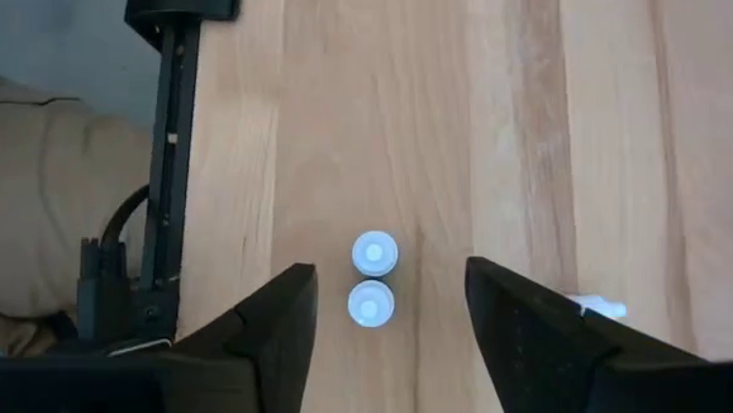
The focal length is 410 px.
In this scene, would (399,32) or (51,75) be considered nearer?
(399,32)

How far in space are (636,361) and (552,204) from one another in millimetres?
140

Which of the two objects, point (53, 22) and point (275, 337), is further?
point (53, 22)

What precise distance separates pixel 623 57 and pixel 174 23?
0.22m

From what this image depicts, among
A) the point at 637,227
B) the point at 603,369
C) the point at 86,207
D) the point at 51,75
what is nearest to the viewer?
the point at 603,369

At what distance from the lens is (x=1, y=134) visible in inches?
16.43

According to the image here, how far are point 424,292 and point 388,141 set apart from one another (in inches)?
2.80

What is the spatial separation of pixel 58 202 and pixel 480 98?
436 millimetres

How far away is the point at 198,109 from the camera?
198 mm

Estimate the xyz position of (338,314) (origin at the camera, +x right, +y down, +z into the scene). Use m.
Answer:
(-0.013, 0.049, 0.184)

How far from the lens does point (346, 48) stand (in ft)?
0.65

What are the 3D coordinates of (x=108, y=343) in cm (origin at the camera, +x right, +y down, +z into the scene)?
(-9.6, 5.1, 14.8)

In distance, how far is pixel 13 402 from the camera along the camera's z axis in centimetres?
3.6

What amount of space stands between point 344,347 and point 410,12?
0.16 m

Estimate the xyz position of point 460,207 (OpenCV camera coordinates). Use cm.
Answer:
(4.2, 0.0, 18.9)

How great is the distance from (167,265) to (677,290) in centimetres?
23.0

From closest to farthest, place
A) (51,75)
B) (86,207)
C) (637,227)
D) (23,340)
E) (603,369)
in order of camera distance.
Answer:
(603,369)
(637,227)
(86,207)
(23,340)
(51,75)

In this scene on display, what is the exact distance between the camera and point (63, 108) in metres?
0.45

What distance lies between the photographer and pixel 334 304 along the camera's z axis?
0.18 metres

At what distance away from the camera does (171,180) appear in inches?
7.72

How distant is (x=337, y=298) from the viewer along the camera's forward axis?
18.5cm

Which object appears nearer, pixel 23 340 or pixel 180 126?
pixel 180 126

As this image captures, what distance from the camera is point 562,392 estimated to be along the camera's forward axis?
2.66 inches
